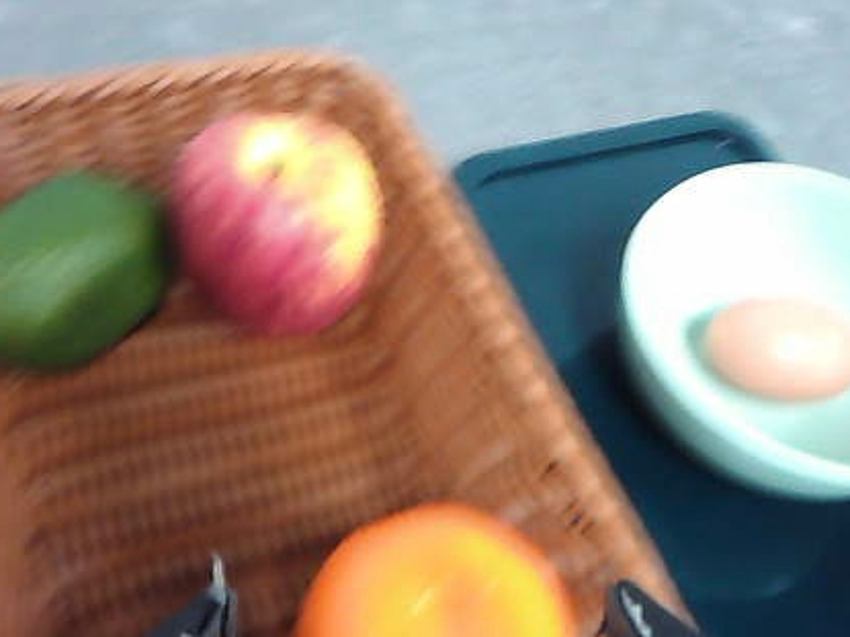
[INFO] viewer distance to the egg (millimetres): 369
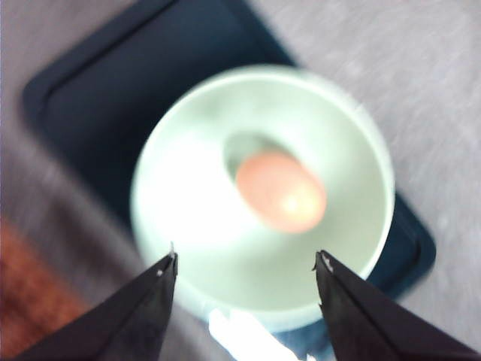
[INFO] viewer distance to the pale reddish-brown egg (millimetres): 208
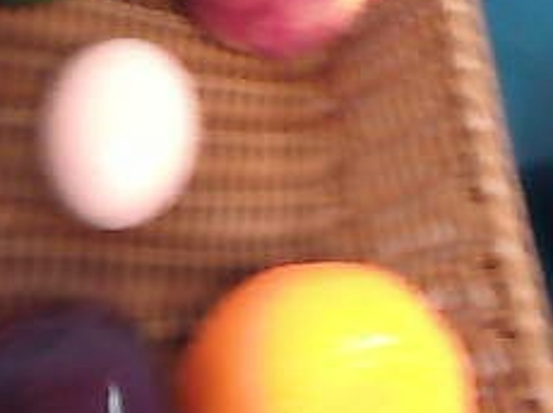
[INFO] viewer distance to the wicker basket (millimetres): 372
